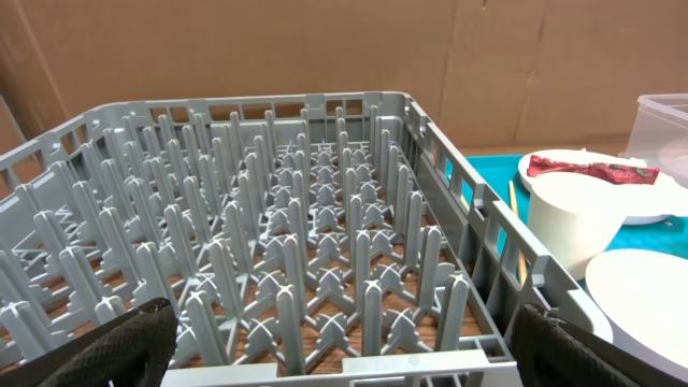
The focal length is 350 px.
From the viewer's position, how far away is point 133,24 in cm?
52.8

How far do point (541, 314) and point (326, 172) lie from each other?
42.4 centimetres

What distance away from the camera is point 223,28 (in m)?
0.530

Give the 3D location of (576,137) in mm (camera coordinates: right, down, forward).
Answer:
(421, -104, 630)

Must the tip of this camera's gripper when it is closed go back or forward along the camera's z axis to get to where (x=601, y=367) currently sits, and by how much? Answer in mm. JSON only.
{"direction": "back", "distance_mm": 31}

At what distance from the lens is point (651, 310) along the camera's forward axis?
0.798 ft

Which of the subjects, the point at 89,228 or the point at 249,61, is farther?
the point at 249,61

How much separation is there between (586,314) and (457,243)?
0.167 m

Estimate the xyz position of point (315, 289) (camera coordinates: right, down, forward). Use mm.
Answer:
(-27, 88, 321)

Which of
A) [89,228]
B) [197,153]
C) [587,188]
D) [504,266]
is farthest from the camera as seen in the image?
[197,153]

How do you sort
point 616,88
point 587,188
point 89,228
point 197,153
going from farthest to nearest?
point 616,88, point 197,153, point 587,188, point 89,228

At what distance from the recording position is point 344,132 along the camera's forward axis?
1.798ft

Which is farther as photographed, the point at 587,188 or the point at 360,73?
the point at 360,73

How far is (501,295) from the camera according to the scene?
263mm

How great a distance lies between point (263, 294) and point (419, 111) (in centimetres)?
31.1

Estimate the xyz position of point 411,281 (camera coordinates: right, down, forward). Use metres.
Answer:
(0.061, 0.081, 0.325)

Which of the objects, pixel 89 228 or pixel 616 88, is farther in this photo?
pixel 616 88

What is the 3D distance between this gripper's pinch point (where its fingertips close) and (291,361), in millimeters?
160

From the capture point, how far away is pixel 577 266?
312mm

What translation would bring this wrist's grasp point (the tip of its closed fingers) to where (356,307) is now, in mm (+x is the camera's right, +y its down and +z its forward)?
(10, 61, 195)

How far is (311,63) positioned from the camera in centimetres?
55.7

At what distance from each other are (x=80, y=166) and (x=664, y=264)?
645mm

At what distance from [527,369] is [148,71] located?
25.43 inches

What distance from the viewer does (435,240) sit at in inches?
10.51

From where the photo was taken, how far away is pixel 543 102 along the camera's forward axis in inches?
23.46

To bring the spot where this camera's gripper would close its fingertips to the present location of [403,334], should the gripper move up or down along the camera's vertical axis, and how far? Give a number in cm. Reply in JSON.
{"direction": "down", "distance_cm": 6.9}

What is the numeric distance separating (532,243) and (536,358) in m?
0.156
